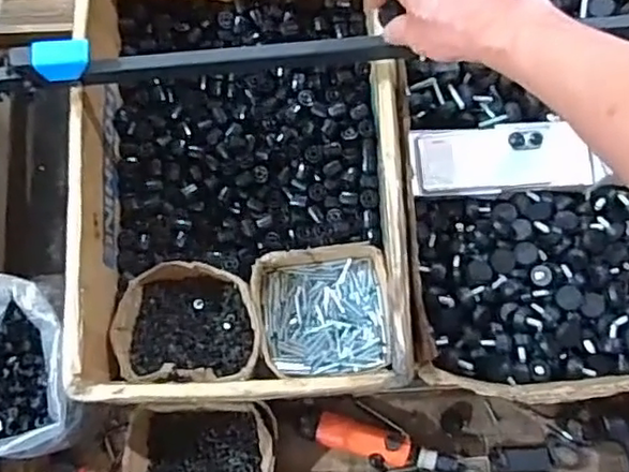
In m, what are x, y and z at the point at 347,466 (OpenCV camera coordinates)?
(0.042, 0.288, 0.840)

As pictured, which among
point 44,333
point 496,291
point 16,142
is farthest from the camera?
point 16,142

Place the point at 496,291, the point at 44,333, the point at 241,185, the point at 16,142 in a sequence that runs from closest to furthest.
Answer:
the point at 44,333 → the point at 496,291 → the point at 241,185 → the point at 16,142

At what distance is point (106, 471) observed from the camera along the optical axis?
33.25 inches

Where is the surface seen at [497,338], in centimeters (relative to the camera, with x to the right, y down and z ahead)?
(20.9, 11.7, 76.6)

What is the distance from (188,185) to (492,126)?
1.273 feet

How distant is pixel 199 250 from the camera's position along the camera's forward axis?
0.83 metres

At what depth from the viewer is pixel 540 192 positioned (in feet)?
2.73

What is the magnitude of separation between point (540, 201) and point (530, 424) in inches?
11.25

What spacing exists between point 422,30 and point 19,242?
0.62 meters

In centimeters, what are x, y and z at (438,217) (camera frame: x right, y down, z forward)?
(15.0, -2.3, 81.0)

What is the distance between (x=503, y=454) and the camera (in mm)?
844

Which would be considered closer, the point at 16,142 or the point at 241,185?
the point at 241,185

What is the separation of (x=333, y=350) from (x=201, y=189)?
0.26 metres

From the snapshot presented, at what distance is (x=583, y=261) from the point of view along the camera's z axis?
2.581ft

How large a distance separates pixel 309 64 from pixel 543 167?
1.040 ft

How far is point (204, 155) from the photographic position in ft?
2.81

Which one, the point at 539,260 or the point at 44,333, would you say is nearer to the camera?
the point at 44,333

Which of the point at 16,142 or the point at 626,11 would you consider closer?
the point at 626,11

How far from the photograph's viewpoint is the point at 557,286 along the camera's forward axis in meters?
0.77

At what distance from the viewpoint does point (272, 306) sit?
813mm

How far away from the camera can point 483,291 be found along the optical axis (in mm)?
772

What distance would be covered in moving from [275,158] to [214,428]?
1.129ft
